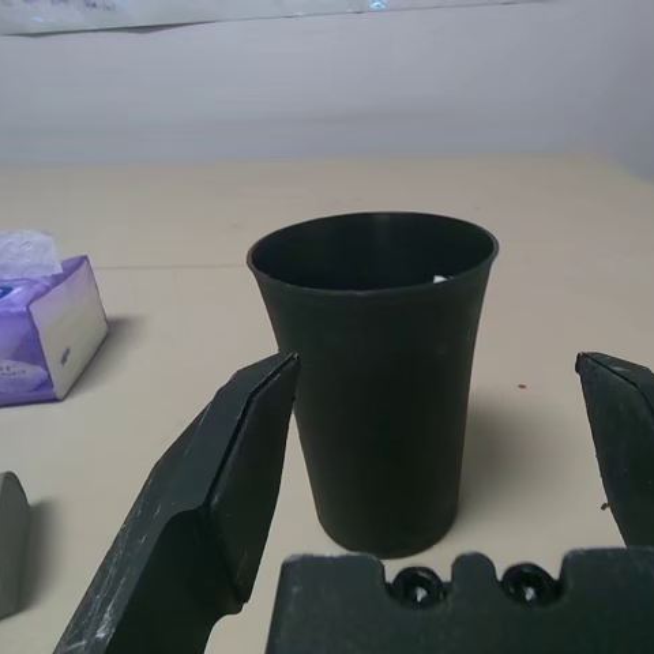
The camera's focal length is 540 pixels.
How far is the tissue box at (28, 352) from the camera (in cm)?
31.4
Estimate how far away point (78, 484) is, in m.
0.25
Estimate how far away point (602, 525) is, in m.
0.22
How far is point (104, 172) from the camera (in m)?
1.04
